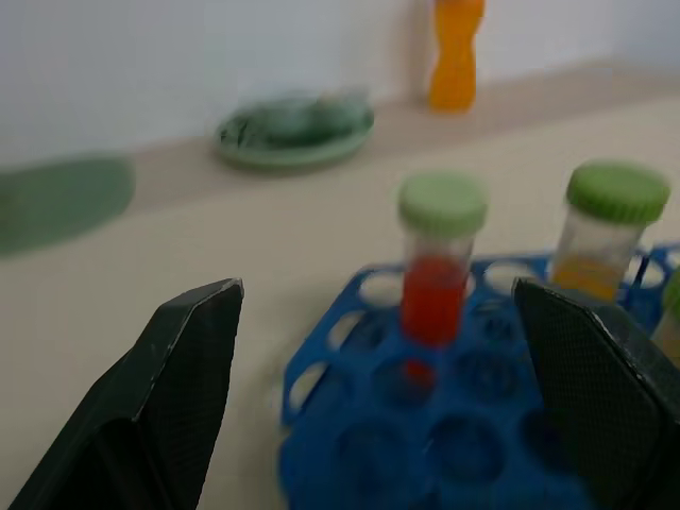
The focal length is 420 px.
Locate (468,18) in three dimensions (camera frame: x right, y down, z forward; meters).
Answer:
(0.159, -0.297, 0.513)

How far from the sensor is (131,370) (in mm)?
64

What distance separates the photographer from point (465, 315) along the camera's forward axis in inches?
8.38

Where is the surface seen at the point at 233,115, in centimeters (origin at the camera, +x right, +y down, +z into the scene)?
(-14.2, -19.1, 55.7)

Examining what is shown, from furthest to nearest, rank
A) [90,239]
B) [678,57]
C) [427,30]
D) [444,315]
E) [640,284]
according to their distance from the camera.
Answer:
[678,57] → [427,30] → [90,239] → [640,284] → [444,315]

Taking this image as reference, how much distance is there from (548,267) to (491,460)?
0.13 metres

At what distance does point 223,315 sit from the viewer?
0.09m

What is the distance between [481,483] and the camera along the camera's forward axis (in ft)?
0.48

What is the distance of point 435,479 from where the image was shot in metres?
0.15

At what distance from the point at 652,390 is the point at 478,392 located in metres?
0.12

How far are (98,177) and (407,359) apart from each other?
17.22 inches

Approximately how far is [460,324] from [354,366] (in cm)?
5.7

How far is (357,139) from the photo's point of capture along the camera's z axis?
1.558 ft

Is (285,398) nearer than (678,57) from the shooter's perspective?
Yes

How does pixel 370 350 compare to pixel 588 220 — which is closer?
pixel 588 220

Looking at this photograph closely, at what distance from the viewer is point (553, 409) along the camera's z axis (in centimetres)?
8.4

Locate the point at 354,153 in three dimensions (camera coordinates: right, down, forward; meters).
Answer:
(0.017, -0.120, 0.481)

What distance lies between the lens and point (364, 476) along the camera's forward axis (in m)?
0.15

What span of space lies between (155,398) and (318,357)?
0.458 ft

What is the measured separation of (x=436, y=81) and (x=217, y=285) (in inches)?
22.22

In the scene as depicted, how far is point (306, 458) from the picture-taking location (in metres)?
0.16

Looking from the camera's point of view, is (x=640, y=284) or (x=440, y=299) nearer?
(x=440, y=299)

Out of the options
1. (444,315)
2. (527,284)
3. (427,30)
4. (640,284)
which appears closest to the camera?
(527,284)
